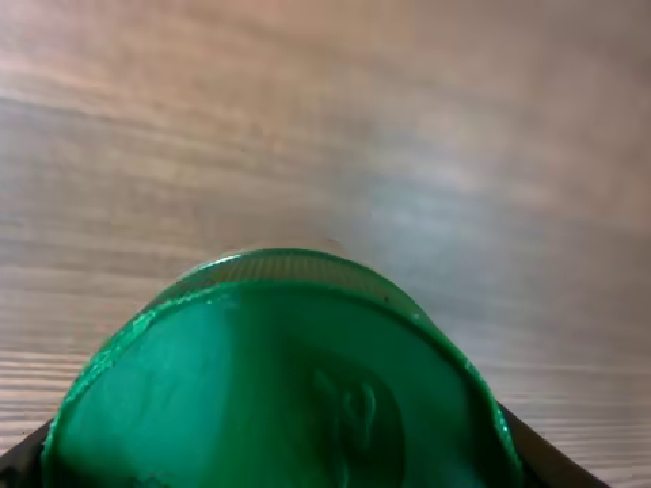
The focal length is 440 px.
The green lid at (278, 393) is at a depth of 2.8 inches.
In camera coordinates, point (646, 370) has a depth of 16.5 inches.
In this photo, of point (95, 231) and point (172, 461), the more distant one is point (95, 231).
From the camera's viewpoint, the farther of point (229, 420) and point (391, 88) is point (391, 88).
